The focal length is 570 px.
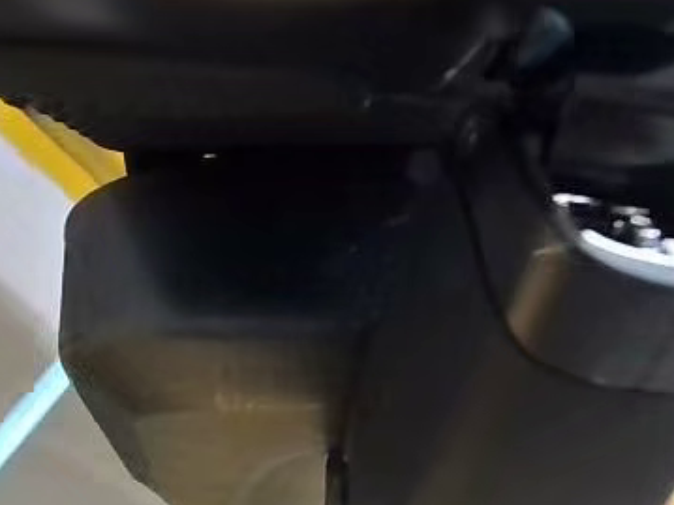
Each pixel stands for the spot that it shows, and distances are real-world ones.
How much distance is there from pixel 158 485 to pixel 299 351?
0.148 ft

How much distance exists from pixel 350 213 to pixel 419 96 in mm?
24

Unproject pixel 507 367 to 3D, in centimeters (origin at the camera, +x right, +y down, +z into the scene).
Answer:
(1.8, 1.2, 6.1)

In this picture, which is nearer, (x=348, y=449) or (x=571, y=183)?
(x=571, y=183)

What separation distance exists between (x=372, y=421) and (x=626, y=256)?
0.046 meters

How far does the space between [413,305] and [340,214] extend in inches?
0.69

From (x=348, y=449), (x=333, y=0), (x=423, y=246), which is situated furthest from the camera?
(x=348, y=449)

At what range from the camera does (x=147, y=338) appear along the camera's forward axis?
0.269 feet

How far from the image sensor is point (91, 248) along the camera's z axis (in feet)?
0.293

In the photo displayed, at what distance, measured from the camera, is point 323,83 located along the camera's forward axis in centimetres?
5.9

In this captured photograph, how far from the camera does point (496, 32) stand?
0.054 m

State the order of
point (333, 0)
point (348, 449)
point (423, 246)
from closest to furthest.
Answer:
point (333, 0)
point (423, 246)
point (348, 449)

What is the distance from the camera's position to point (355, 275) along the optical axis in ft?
0.263

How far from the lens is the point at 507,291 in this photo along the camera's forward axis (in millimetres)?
58

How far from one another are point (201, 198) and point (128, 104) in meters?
0.026

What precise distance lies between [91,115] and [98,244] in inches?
1.06

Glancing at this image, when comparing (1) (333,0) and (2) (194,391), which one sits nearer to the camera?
(1) (333,0)

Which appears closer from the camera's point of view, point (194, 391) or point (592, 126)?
point (592, 126)

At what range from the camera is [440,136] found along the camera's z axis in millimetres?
69

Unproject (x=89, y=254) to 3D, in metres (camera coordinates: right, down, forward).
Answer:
(-0.040, 0.000, 0.089)

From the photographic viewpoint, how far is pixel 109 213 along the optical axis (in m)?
0.090

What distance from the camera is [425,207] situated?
2.88 inches

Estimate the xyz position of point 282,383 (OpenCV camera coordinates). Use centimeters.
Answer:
(-0.9, 2.0, 8.7)
